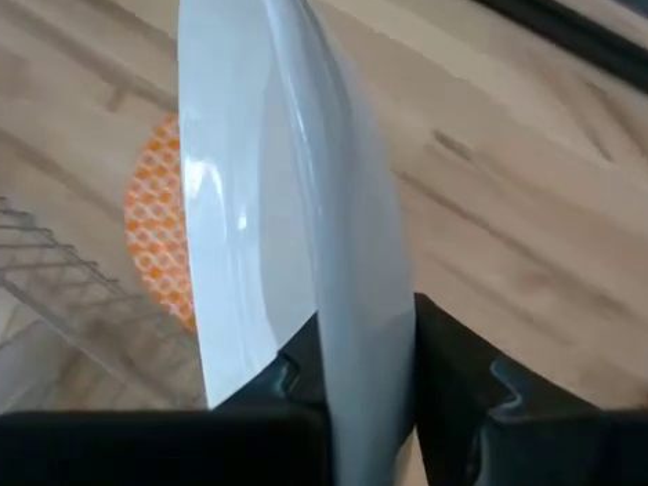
The distance from the camera to pixel (172, 135) comes out to 12.2 in.
From the viewpoint of this photo, pixel (79, 28) is 17.1 in away.
The z-distance from the camera to pixel (491, 159) is 14.3 in.
Looking at pixel (569, 225) and pixel (282, 44), the camera sits closer to pixel (282, 44).
Going straight from pixel (79, 28) to pixel (551, 79) covers 17.0 in.
In camera coordinates, pixel (498, 261) has a depth of 14.5 in.
The distance from the camera to pixel (551, 79) comes out to 13.6 in.
